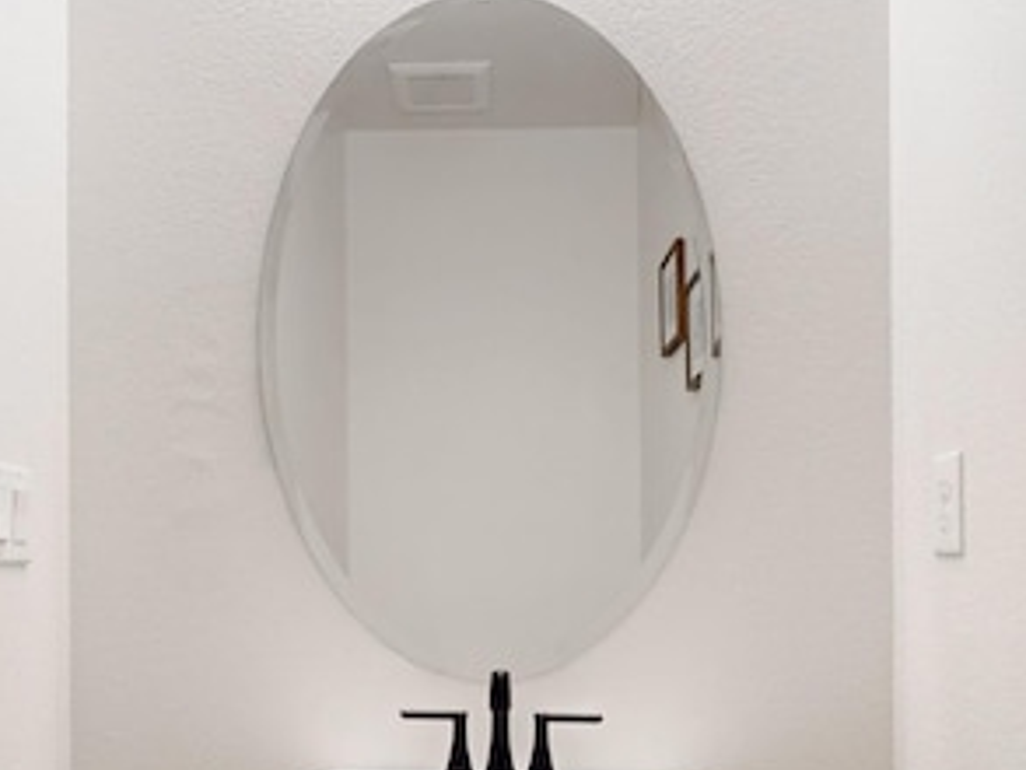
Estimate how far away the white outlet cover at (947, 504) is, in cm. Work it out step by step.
Edge pixels: (947, 452), (948, 558)
Actual size ≈ 12.5 cm
Size in the image = sqrt((948 - 947)^2 + (558 - 452)^2) = 106 px
Focal length ≈ 1140 px
Distance = focal length * actual size / size in the image = 1140 * 12.5 / 106 = 134.4 cm
